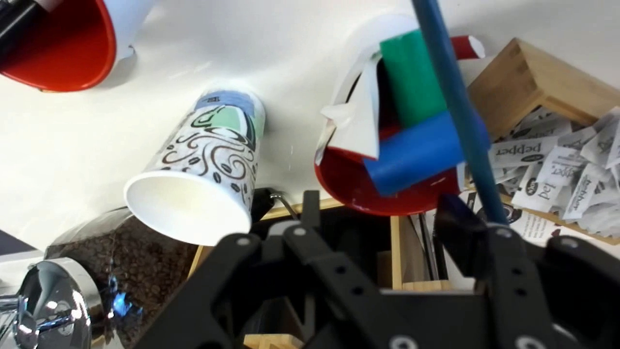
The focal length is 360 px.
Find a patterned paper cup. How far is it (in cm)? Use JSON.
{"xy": [188, 197], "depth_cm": 27.5}
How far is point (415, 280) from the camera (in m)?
0.336
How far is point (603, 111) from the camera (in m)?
0.220
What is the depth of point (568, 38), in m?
0.239
